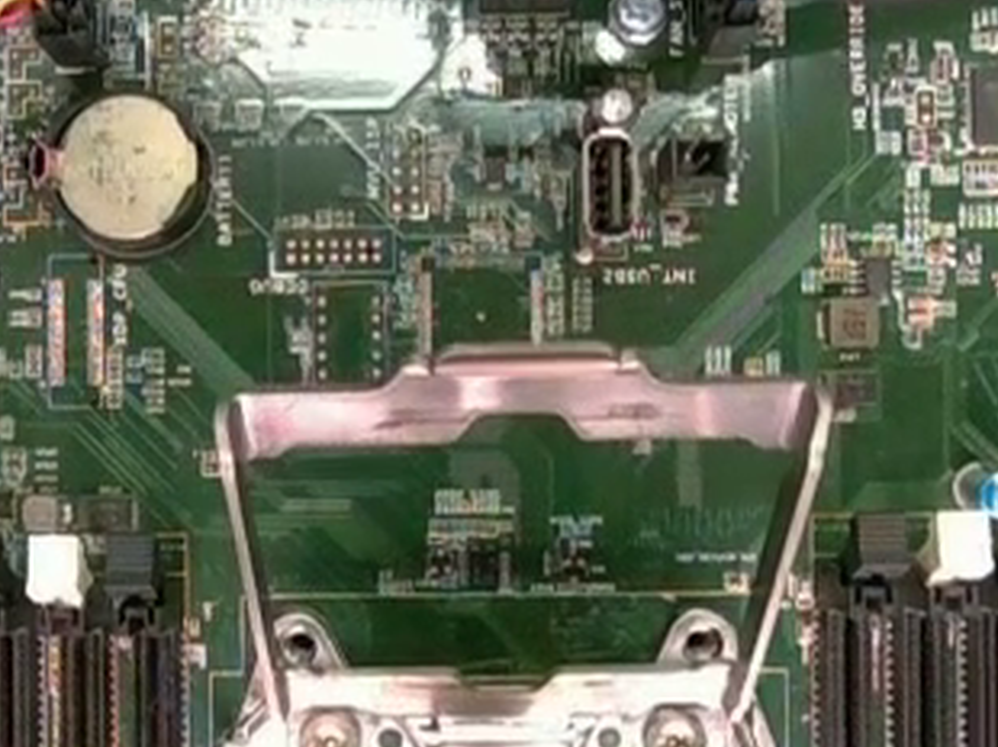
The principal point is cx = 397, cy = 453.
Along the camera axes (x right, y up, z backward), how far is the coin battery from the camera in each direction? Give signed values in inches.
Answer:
(-1.5, 1.5, -6.8)
